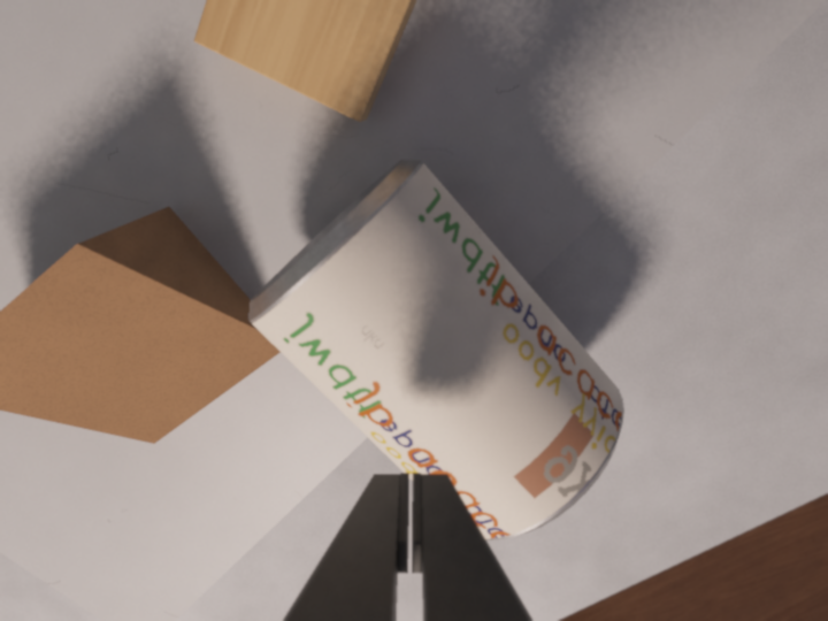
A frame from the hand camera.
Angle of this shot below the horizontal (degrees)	70
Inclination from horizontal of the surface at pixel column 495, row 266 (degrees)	70
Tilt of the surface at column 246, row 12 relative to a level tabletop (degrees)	0
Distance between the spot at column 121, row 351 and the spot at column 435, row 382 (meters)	0.117
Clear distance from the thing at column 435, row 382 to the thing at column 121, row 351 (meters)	0.018
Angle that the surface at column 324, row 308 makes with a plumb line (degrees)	84
